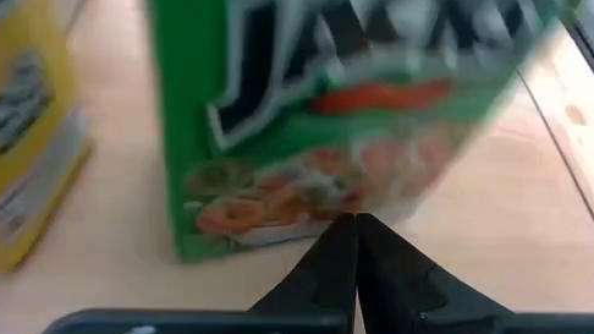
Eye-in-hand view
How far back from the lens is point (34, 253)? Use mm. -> Approx. 102 mm
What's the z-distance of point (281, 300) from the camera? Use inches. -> Approx. 2.4 in
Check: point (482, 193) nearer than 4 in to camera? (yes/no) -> No
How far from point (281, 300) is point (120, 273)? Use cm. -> Approx. 6.1 cm
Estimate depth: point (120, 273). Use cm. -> Approx. 10.3 cm
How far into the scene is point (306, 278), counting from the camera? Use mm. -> Approx. 68 mm
